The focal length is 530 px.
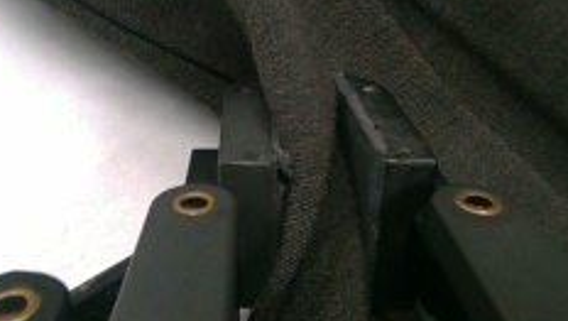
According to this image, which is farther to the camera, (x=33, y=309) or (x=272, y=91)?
(x=272, y=91)

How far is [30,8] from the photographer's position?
0.465ft

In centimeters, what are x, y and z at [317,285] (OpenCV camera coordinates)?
(0.5, 1.9, 8.3)

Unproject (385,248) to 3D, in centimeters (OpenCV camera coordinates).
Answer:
(1.5, 1.3, 8.1)

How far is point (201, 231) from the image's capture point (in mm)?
65

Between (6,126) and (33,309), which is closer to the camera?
(33,309)

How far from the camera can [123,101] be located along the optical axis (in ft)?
0.438

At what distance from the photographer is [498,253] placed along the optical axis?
0.064m

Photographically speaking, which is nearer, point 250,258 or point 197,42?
point 250,258

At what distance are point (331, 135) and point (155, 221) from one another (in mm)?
36

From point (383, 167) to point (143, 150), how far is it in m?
0.071

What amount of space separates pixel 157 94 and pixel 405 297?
8.2cm

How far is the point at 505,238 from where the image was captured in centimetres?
6.7

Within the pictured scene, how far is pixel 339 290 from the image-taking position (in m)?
0.083

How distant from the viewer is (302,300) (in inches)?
3.23

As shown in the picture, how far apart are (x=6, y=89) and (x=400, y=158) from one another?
108mm

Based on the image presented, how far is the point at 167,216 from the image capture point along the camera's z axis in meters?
0.067

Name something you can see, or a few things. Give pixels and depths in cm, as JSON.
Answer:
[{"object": "hem", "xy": [304, 189], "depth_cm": 8.3}]
